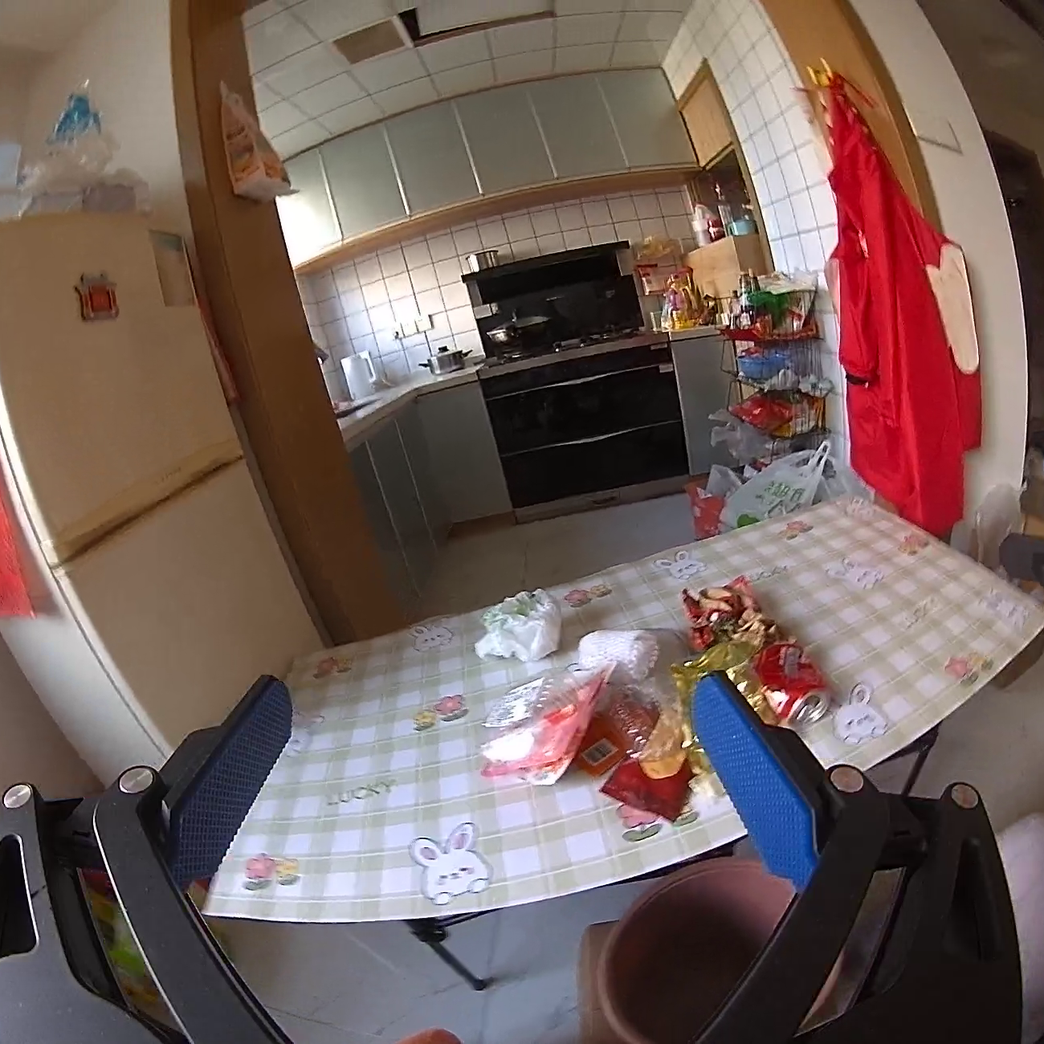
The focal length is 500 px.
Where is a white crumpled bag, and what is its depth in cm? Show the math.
Location: (524, 627)
Edges: (482, 621), (561, 627)
Apparent size = √((561 - 482)² + (627 - 621)²) = 79 px
Actual size ≈ 11.2 cm
Distance = focal length × actual size / apparent size = 500 × 11.2 / 79 = 70.9 cm
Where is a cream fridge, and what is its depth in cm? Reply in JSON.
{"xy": [114, 450], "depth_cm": 55.6}
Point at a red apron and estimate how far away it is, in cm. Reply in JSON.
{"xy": [893, 354], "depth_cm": 71.2}
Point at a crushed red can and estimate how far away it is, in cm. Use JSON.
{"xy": [793, 683], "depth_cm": 46.1}
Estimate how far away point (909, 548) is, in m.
0.64
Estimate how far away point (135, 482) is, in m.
0.59
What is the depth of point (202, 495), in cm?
74.4
